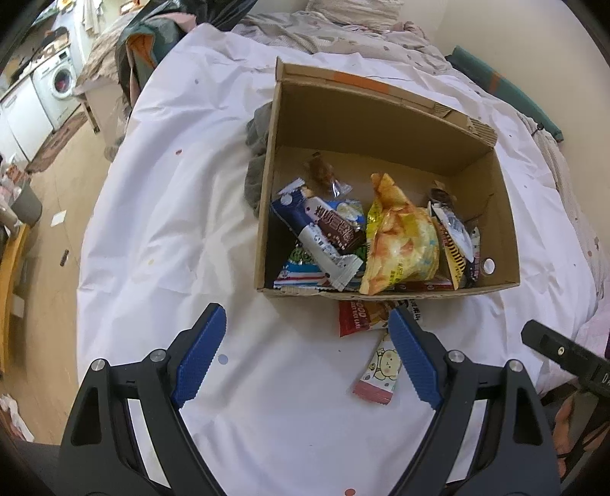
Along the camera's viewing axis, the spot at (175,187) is 26.4 centimeters out.
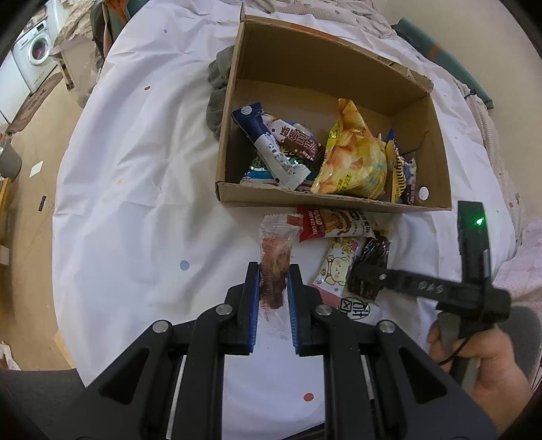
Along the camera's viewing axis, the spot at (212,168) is 23.0 centimeters out.
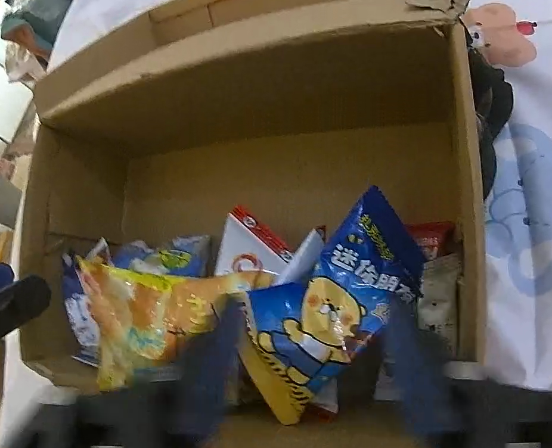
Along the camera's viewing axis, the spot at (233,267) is 20.6 centimeters out.
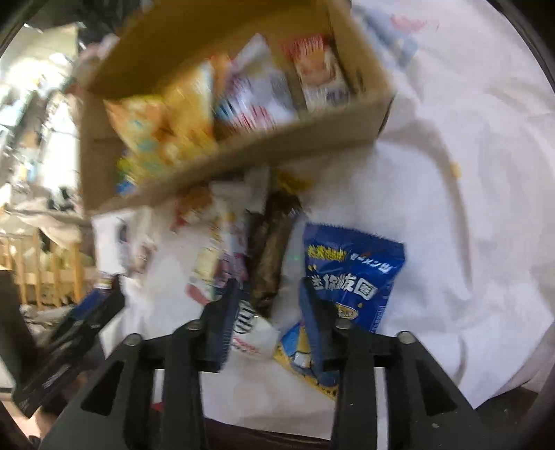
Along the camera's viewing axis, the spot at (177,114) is 11.1 centimeters out.
